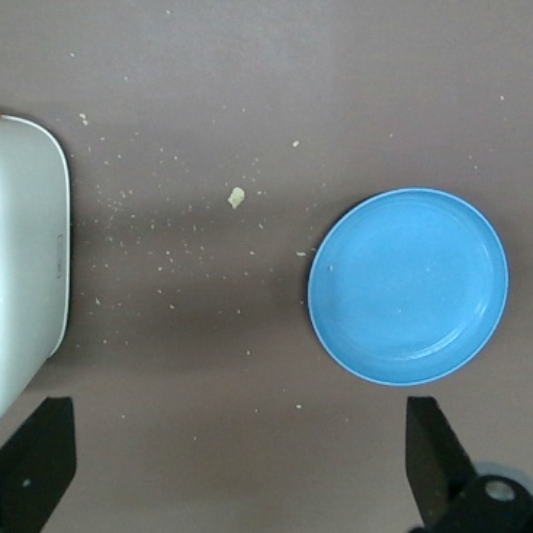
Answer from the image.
Is the blue plate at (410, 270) found on the right side of the jaws from the camera's view? Answer yes or no.
Answer: yes
distance from camera to the blue plate? (in m) Roughly is fine.
Answer: 0.56 m
